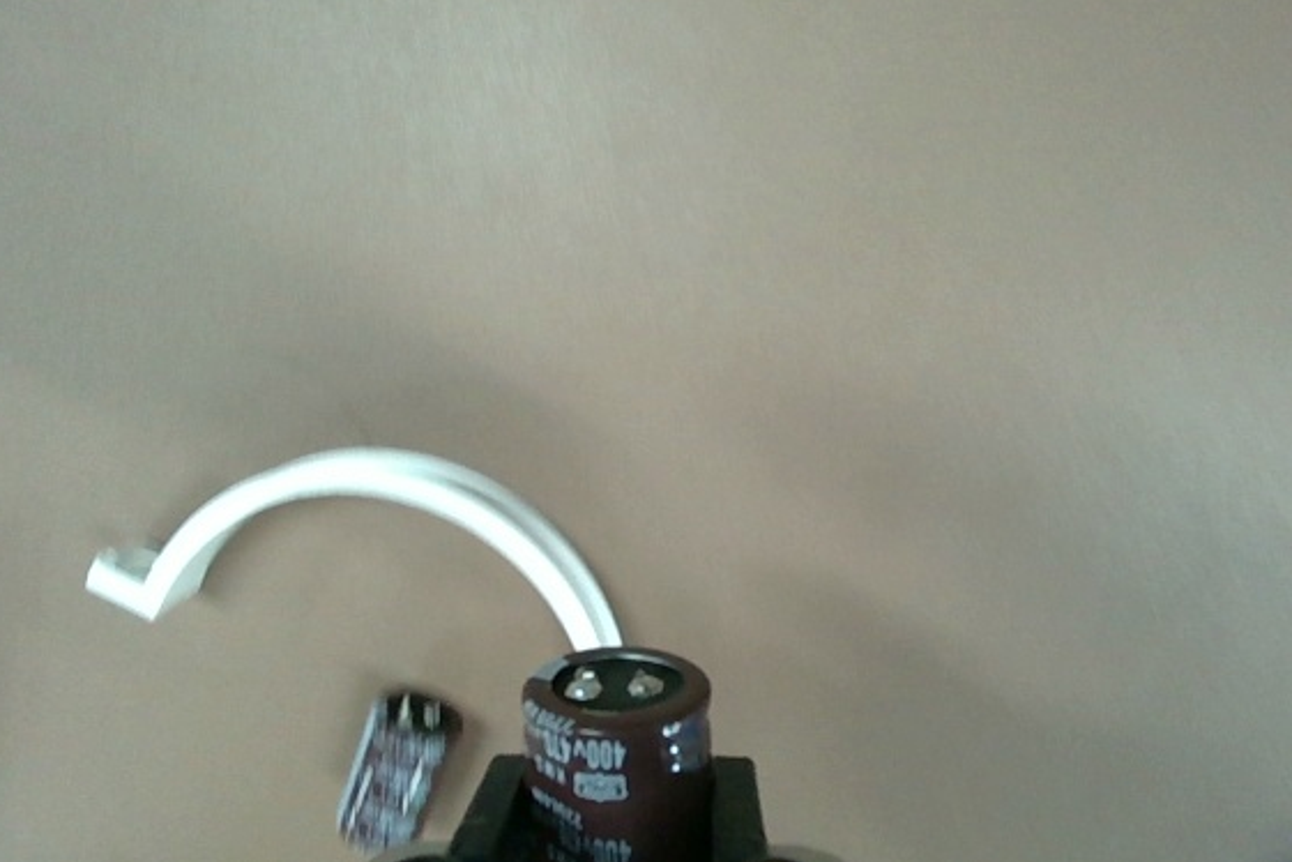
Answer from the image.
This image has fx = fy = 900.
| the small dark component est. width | 27 mm |
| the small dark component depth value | 285 mm |
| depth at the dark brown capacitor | 135 mm |
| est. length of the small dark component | 53 mm |
